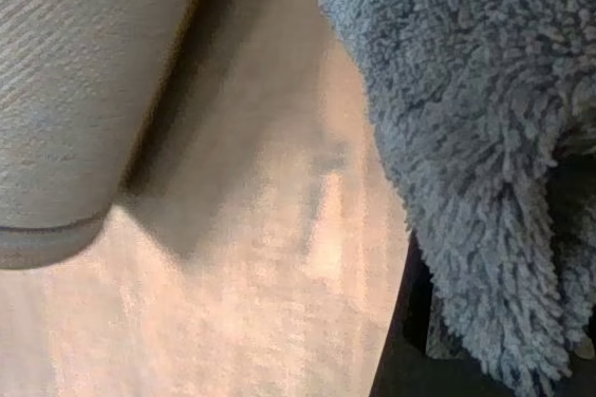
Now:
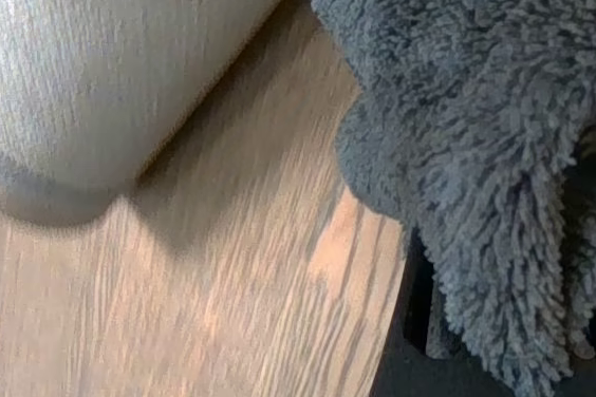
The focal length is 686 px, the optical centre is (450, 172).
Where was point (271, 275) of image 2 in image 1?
[275, 279]
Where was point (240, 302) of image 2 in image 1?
[253, 308]
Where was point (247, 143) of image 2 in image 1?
[221, 143]
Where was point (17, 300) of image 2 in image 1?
[64, 316]
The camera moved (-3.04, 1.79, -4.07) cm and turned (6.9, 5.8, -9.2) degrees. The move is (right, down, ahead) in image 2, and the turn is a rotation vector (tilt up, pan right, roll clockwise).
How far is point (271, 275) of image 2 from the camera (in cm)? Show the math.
Match in image 1: (275, 279)
Lens distortion: small
Corrected for the turn = (275, 279) rotated by (-6.9, -5.8, 9.2) degrees = (171, 333)
Disparity in x = 171 - 271 = -100 px
Pixels from centre = 171 - 450 = -279 px
Depth = (focal length × move right - pixels from centre × move ahead) / disparity = (686 × (-3.04) - (-279) × (-4.07)) / (-100) = (-2085.44 - 1135.53) / (-100) = -3220.97 / (-100) = 32.2 cm
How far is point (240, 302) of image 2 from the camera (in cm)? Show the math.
Match in image 1: (253, 308)
Lens distortion: small
Corrected for the turn = (253, 308) rotated by (-6.9, -5.8, 9.2) degrees = (141, 361)
Disparity in x = 141 - 240 = -99 px
Pixels from centre = 141 - 450 = -309 px
Depth = (focal length × move right - pixels from centre × move ahead) / disparity = (686 × (-3.04) - (-309) × (-4.07)) / (-99) = (-2085.44 - 1257.63) / (-99) = -3343.07 / (-99) = 33.8 cm
